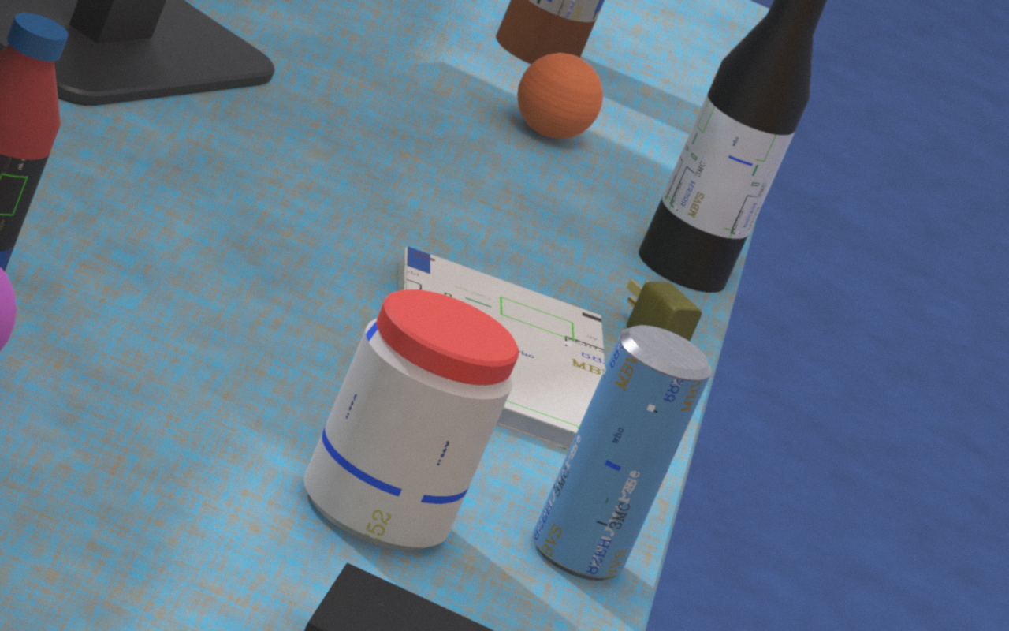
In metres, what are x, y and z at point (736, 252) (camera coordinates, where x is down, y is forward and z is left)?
(-0.040, 3.005, -0.147)

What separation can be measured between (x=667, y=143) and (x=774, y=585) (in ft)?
5.156

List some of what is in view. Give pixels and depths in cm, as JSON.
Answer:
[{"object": "ball", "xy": [560, 95], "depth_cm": 311.3}, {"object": "can", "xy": [621, 453], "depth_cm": 252.3}]

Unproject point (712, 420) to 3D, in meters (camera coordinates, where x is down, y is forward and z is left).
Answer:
(0.112, 5.062, -0.222)

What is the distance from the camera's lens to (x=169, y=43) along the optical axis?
3.005 metres

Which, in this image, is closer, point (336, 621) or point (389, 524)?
point (336, 621)

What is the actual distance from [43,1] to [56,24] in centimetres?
46.8

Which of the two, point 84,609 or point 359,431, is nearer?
point 84,609

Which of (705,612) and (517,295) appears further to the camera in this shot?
(705,612)

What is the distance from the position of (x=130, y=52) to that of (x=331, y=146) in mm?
139

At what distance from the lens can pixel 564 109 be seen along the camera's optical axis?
10.221 feet

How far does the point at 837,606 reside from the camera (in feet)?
15.597

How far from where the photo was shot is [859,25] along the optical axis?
256.51 inches

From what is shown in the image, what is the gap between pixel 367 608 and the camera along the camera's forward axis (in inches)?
92.26

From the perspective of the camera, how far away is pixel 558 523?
2.548 m

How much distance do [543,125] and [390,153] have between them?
152mm

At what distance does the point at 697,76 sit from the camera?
3.377 metres

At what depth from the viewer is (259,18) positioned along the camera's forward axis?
3139 millimetres
